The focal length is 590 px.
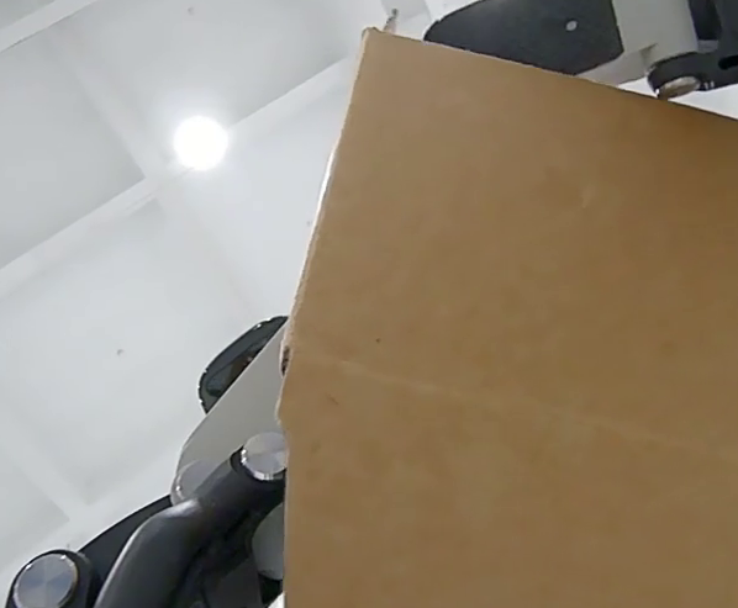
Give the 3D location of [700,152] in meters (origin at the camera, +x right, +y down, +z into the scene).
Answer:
(0.053, -0.024, 0.096)

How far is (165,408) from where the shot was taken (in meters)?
3.933

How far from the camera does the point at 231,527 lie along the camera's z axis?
0.257 ft

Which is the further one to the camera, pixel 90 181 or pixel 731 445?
pixel 90 181

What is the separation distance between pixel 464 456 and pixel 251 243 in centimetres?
373.8

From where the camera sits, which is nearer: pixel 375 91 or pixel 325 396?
pixel 325 396

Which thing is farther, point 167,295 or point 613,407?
point 167,295

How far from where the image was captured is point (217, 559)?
0.251ft

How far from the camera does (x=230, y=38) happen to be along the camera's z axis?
3.324m

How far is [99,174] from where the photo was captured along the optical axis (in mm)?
3407

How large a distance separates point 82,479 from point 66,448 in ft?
0.822

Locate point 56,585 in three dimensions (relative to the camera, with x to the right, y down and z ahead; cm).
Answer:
(-3.9, 3.5, 7.2)

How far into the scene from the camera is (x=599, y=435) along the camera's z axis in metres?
0.065

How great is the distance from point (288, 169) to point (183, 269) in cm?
89.7

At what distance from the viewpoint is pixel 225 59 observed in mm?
3351

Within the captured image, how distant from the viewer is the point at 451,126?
0.095m

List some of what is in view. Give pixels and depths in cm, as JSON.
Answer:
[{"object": "carton", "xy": [579, 453], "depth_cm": 6.3}]

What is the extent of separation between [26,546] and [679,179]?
4866 mm
